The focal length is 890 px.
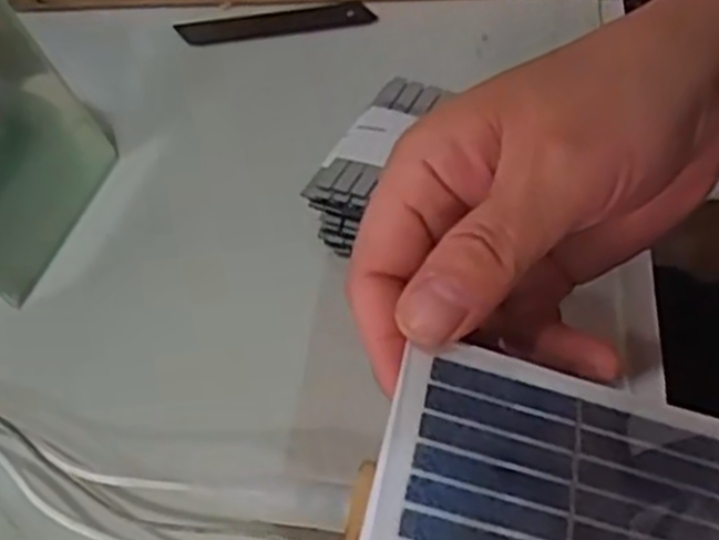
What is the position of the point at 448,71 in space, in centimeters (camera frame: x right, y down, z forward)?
(4.5, -10.0, 44.9)

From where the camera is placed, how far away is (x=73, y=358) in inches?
13.91

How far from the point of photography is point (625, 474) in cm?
21.5

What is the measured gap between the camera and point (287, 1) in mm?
470

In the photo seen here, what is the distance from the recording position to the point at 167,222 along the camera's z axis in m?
0.404

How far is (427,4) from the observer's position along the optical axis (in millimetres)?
459

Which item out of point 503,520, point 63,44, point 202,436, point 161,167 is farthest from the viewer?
point 63,44

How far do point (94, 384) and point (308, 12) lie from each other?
0.758ft

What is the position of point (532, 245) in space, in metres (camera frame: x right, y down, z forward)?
(0.043, -0.006, 0.222)

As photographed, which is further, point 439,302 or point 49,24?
point 49,24

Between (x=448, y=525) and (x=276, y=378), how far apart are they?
15.4cm

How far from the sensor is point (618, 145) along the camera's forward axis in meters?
0.221

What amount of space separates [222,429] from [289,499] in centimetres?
7.7

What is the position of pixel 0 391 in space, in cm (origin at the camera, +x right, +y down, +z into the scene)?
(-14.0, 4.8, 34.6)

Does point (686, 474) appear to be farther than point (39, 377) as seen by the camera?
No

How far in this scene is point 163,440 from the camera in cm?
33.1

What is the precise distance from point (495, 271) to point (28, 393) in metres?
0.209

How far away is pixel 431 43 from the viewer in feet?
1.481

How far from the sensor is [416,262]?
234mm

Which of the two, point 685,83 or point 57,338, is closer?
point 685,83

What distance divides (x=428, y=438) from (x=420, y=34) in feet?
0.958

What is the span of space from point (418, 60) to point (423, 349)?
261 mm

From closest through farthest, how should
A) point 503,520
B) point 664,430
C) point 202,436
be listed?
point 503,520 < point 664,430 < point 202,436
